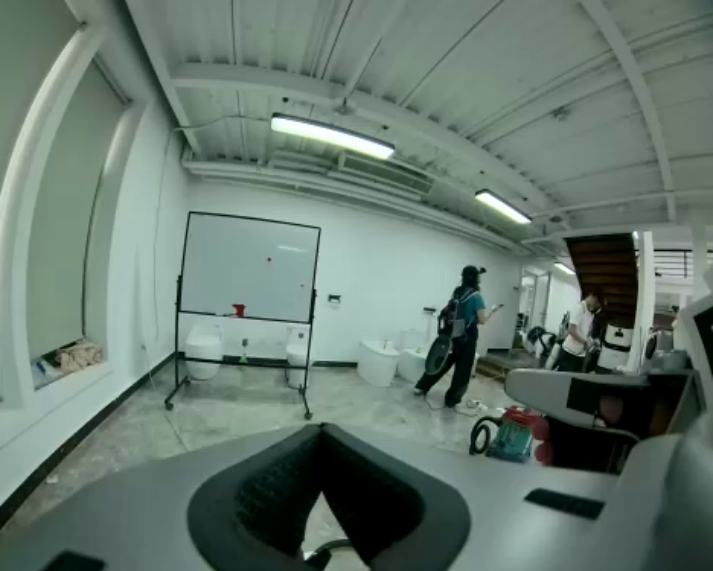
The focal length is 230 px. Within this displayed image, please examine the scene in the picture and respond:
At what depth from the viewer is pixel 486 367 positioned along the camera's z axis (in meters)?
4.084

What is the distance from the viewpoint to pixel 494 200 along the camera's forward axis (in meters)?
2.675

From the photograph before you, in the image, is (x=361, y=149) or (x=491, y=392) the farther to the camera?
(x=491, y=392)

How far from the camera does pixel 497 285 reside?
4610 millimetres

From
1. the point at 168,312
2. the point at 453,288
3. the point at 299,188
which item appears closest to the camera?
the point at 168,312

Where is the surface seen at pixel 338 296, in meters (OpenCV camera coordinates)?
(-0.253, 0.153, 3.350)

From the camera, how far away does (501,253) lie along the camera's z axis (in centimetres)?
464.5

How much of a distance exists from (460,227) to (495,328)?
7.971ft

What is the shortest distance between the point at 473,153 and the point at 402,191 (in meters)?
1.085

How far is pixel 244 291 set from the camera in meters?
1.874

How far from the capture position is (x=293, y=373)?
2469 millimetres

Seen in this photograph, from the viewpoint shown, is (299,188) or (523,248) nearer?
(299,188)

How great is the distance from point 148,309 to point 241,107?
229.7 centimetres

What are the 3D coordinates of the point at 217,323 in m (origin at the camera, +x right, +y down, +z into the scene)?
(-1.828, 0.480, 2.653)

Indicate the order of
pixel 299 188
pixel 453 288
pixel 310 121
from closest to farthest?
pixel 310 121 → pixel 299 188 → pixel 453 288

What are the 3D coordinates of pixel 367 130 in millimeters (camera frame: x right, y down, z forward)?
(160, -1646, 2251)

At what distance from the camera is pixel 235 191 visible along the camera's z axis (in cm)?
278.9

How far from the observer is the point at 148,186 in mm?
1554

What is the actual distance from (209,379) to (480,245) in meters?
5.041

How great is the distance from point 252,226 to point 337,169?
144.8cm

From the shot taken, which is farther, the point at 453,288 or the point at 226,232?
the point at 453,288

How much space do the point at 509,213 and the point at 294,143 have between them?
2.929m

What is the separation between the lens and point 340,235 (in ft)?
10.965
